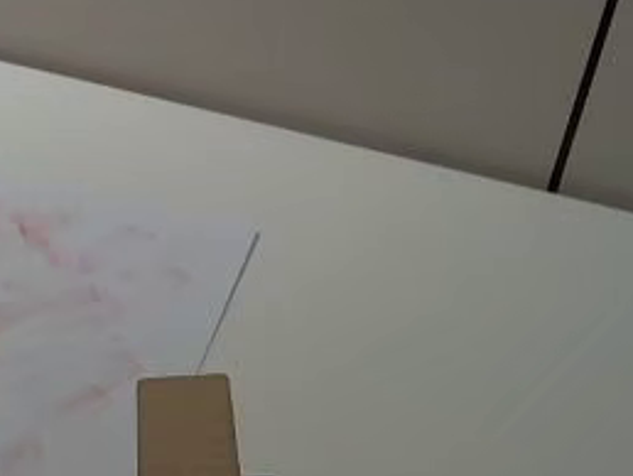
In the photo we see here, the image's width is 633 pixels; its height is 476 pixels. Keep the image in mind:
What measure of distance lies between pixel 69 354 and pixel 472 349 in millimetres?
144

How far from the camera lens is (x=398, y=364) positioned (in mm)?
344

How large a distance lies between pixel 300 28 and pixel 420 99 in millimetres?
71

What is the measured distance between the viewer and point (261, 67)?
0.513m

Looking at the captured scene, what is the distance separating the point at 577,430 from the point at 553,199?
0.167m

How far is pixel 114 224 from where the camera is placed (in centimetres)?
39.1

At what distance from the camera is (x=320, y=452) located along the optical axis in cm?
29.9

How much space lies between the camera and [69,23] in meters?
0.524

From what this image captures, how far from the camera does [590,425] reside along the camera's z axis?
33.4cm

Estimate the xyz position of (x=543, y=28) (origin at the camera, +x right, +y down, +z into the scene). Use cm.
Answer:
(10.5, -9.9, 47.6)

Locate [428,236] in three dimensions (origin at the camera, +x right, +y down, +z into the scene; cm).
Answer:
(4.6, 0.0, 42.5)

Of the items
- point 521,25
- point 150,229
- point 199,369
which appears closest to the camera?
point 199,369

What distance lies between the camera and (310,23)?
0.497 metres

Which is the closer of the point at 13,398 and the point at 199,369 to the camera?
the point at 13,398

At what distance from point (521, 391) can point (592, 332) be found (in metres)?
0.055

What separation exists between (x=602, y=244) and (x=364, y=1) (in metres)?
0.162

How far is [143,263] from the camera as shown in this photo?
1.215 ft

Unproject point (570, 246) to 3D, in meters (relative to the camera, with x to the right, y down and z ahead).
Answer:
(0.108, 0.004, 0.436)

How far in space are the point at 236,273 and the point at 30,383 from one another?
0.335ft

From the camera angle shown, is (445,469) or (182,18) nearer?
(445,469)

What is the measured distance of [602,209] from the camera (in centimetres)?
47.2

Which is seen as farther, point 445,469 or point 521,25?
point 521,25

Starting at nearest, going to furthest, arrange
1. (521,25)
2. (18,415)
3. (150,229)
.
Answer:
(18,415), (150,229), (521,25)
